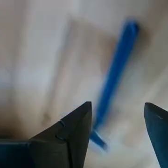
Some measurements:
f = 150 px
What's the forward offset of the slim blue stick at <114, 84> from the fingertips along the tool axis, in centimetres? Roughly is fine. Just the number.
4
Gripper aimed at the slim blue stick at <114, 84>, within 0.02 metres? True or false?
true
